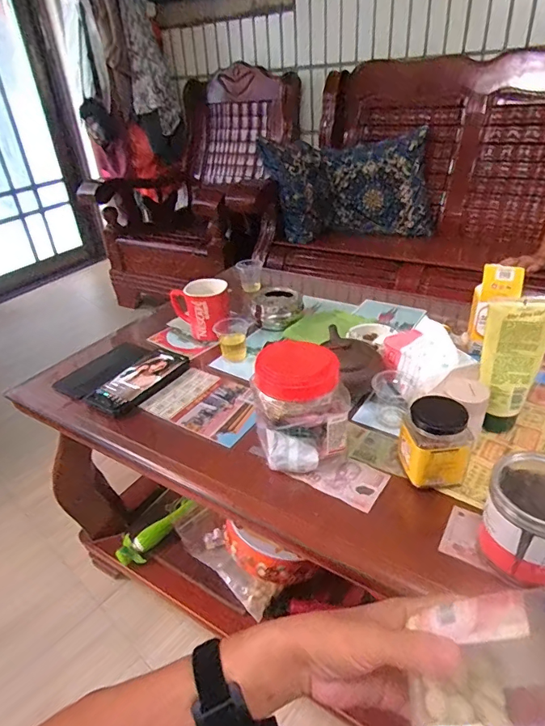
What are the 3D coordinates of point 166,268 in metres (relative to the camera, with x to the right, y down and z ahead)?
(-0.482, -0.434, 2.062)

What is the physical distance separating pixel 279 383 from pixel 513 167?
1695 mm

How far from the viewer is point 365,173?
1.866 metres

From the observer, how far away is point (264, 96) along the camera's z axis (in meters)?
2.292

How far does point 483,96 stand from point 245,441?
1.829 metres

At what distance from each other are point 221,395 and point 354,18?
6.887 ft

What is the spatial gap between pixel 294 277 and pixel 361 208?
1.000 meters

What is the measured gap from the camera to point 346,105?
6.559 feet

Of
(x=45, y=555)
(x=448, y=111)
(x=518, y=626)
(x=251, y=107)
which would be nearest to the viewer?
(x=518, y=626)

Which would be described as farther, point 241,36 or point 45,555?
point 241,36

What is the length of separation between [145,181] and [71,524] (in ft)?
6.151

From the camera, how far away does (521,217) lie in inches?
66.27

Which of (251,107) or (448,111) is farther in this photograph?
(251,107)

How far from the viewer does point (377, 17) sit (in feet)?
6.351

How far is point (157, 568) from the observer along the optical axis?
2.961ft

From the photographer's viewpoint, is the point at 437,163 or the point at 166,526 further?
the point at 437,163

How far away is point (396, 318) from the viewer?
2.862 feet

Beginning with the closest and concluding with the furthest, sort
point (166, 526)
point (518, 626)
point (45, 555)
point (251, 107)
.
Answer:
point (518, 626) → point (166, 526) → point (45, 555) → point (251, 107)

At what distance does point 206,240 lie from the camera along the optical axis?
1.842 meters

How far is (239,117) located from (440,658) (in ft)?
8.305

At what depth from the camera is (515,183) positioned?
1708 mm

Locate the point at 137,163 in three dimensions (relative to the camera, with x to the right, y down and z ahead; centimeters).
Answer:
(-73.2, -108.3, 245.3)

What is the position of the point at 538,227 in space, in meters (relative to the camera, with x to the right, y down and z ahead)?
(0.973, -0.495, 1.649)
